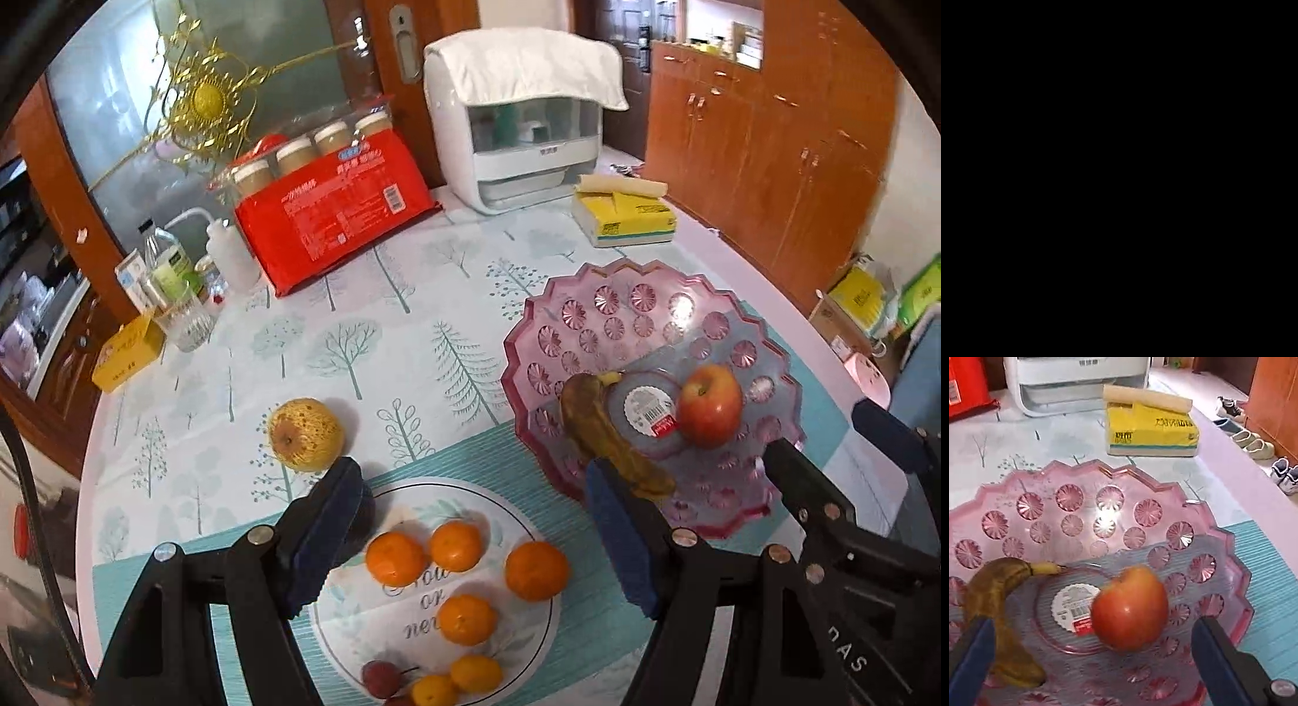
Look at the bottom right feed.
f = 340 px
### How much is the width of the red apple seen at (1130, 609)?
6.4 cm

### What's the z-distance of the pink scalloped dish seen at (1086, 487) from the camera?
35.9 cm

### From the camera, how far is the red apple seen at (1130, 609)?
24.0 cm

